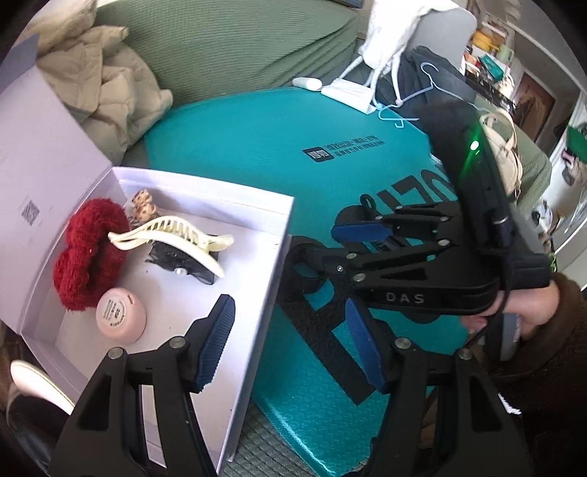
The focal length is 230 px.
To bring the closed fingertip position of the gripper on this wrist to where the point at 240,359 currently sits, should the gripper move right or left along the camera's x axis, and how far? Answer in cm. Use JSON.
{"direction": "left", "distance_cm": 4.0}

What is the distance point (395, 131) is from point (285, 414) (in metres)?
0.563

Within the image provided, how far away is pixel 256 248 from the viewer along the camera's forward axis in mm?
220

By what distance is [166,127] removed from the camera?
0.346 meters

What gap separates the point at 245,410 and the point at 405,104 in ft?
2.377

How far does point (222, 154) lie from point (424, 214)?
27.7 centimetres

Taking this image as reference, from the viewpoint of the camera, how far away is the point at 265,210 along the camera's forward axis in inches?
7.97

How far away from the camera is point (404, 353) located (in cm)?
6.6

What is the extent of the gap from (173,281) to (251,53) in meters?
0.579

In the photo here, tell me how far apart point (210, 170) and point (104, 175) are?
0.478 feet

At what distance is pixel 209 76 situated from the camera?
1.415 ft

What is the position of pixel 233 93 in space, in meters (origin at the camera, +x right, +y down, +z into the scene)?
(-0.153, -0.392, 0.510)

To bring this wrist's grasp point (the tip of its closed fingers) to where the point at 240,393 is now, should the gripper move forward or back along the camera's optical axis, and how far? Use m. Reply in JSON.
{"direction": "back", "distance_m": 0.025}

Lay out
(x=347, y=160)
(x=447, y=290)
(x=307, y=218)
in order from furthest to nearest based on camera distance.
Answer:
(x=347, y=160)
(x=307, y=218)
(x=447, y=290)

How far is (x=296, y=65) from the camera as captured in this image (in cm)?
54.3

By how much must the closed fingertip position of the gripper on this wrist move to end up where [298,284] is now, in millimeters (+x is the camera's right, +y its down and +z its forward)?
(8, 7, 66)

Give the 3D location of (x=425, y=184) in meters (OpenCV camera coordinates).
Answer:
(0.238, -0.093, 0.339)

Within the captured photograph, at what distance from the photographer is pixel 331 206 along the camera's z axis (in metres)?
0.274

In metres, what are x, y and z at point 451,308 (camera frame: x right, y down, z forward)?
(0.081, 0.036, 0.088)

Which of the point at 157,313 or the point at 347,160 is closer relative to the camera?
the point at 157,313

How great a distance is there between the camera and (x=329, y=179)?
0.994 ft

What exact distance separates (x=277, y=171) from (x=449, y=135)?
0.813 feet

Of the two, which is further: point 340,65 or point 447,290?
point 340,65

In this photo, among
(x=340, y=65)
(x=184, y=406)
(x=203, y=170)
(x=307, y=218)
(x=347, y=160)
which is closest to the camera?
(x=184, y=406)

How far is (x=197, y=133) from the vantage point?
0.339 metres

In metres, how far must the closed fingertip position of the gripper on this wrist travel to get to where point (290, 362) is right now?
0.076

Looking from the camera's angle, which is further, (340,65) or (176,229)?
(340,65)
